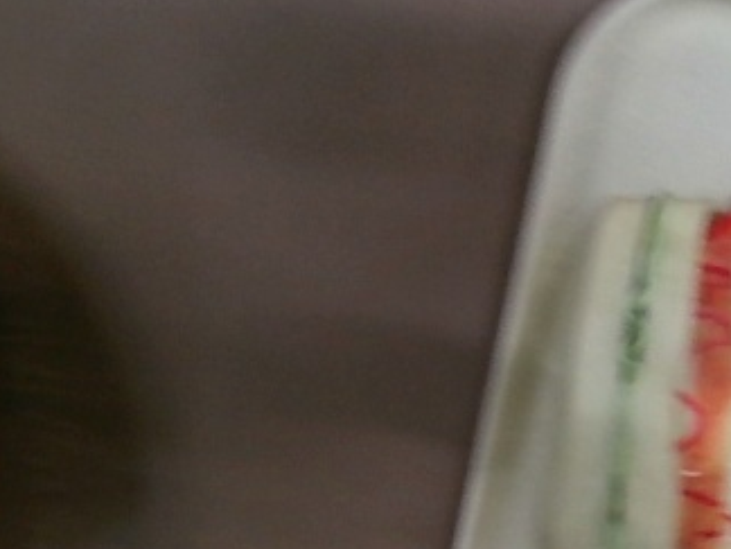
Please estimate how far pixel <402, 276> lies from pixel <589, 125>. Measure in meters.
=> My estimate is 0.071 meters.
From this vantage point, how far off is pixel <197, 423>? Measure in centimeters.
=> 30.2 centimeters from the camera.
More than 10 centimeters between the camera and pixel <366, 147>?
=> Yes.
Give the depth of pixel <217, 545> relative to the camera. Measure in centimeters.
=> The depth is 31.5 centimeters.
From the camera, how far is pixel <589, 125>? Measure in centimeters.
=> Around 22.8 centimeters.
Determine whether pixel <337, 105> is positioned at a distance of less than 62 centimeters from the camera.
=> Yes.
